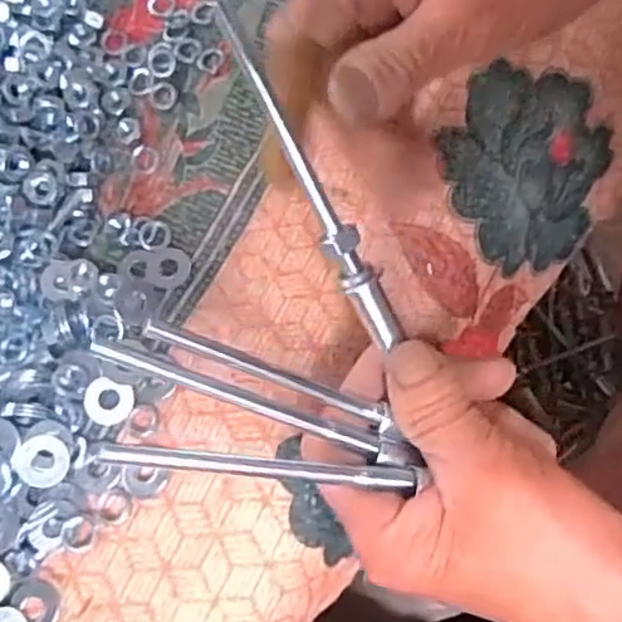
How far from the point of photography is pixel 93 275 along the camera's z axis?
0.305 metres

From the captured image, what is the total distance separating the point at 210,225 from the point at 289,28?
10.3 centimetres

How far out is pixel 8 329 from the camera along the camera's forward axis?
29.7 centimetres

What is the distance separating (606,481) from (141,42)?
357mm

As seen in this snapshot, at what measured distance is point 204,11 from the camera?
0.343 meters

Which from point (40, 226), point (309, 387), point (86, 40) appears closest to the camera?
point (309, 387)

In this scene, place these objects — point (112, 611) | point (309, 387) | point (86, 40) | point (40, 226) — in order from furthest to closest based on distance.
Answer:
point (86, 40) > point (40, 226) > point (112, 611) > point (309, 387)

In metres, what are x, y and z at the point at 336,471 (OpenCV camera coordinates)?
(0.008, 0.049, 0.237)

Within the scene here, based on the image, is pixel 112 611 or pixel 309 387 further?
pixel 112 611

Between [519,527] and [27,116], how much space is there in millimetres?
253

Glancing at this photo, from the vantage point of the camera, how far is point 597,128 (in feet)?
1.084

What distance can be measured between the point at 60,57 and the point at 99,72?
0.018 m

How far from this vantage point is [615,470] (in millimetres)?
448

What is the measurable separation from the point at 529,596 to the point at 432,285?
122mm

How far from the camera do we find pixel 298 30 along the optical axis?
24.0cm

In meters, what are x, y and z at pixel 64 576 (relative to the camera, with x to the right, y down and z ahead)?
(-0.090, 0.096, 0.281)

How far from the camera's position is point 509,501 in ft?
0.739

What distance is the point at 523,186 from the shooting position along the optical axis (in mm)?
313

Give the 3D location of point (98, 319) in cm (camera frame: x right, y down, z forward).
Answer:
(-8.5, 0.2, 30.0)

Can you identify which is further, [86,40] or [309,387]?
[86,40]

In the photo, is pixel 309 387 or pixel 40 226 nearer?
pixel 309 387

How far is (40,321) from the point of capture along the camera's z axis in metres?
0.299

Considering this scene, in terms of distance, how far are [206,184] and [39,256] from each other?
7.6 cm
